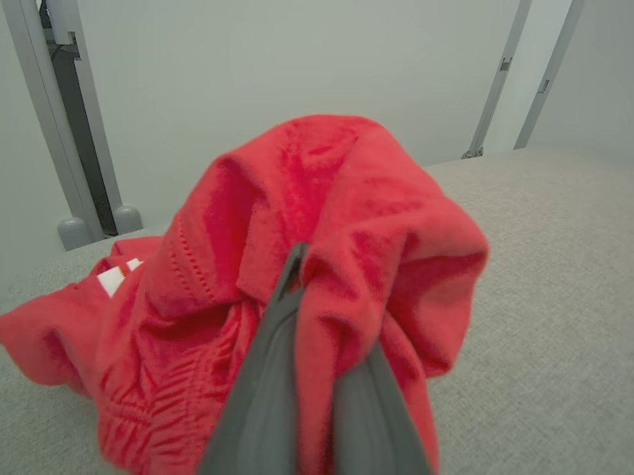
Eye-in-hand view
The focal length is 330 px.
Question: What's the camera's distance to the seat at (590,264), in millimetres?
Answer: 276 mm

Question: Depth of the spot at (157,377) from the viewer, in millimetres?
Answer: 104 mm

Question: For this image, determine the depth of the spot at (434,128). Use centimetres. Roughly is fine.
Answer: 95 cm

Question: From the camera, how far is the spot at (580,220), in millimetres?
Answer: 346 mm

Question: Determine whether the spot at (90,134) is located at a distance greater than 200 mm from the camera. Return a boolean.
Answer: true

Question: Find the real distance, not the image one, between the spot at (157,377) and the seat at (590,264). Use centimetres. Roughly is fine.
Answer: 34 cm

